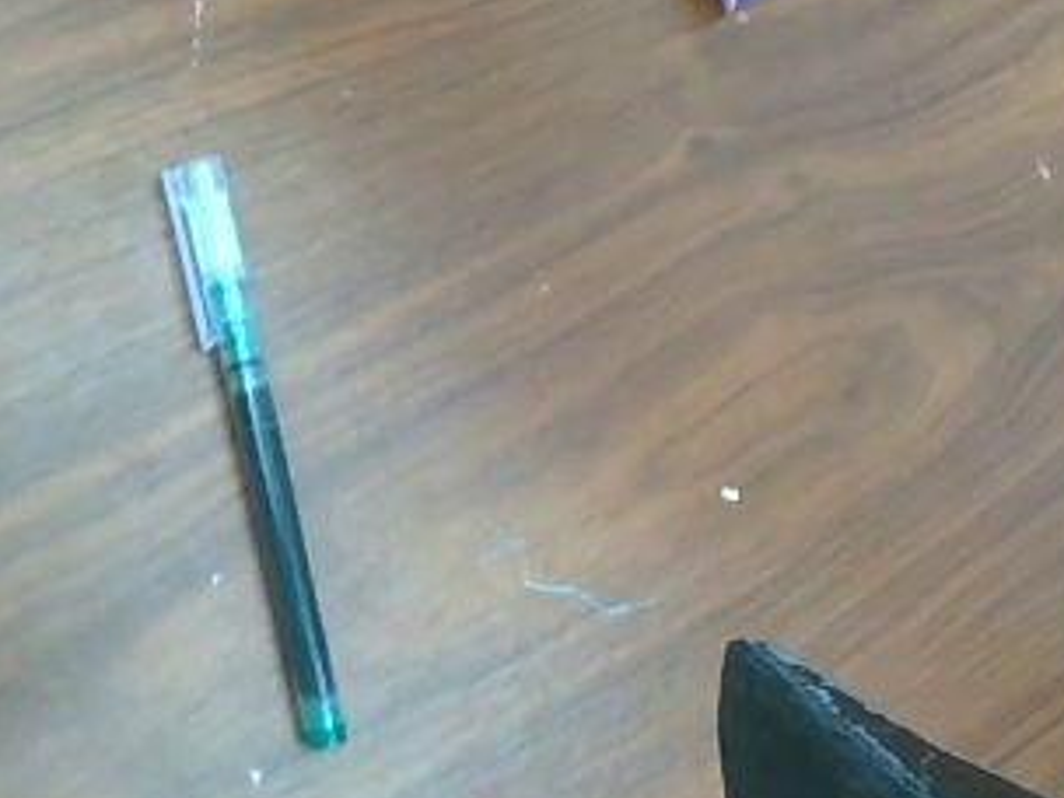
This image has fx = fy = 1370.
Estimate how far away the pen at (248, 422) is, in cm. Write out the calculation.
Physical size ~ 14.1 cm
Edge pixels: (191, 164), (321, 748)
Size in the image = sqrt((321 - 191)**2 + (748 - 164)**2) = 598 px
Distance from the camera = focal length * physical size / size in the image = 1370 * 14.1 / 598 = 32.3 cm
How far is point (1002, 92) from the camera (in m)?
0.433
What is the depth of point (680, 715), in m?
0.363
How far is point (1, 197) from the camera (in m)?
0.311
